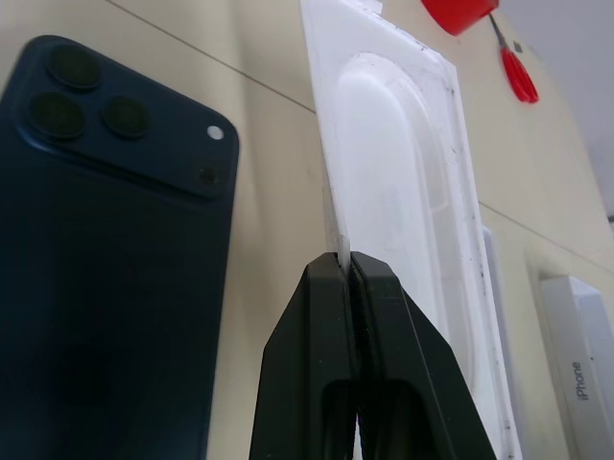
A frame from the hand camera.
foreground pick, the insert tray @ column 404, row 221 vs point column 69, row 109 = point column 69, row 109
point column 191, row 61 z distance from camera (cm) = 17.2
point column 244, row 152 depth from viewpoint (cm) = 17.1
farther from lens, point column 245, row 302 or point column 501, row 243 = point column 501, row 243
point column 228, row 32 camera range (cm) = 19.2
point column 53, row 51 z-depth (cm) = 12.4
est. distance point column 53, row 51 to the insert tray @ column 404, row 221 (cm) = 13.7
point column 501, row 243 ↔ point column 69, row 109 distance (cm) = 33.7
